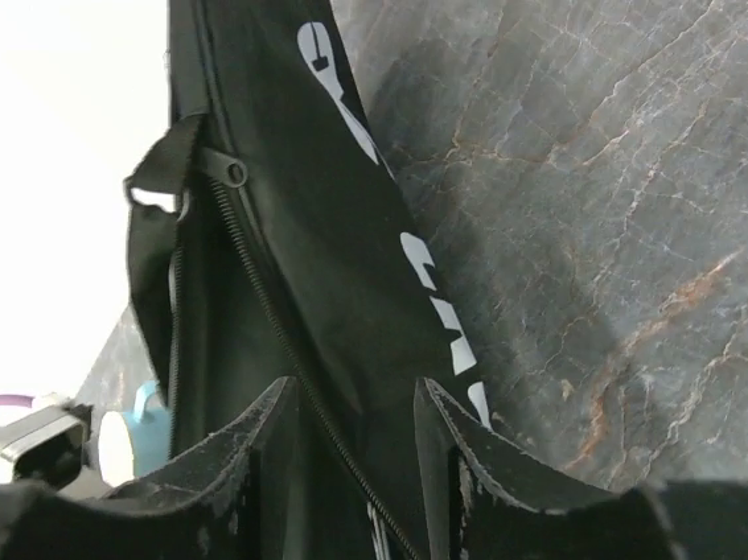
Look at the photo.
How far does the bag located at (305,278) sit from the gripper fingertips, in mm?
66
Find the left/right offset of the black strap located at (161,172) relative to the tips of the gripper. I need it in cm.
left by 6.8
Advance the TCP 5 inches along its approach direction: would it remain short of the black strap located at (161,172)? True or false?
False.
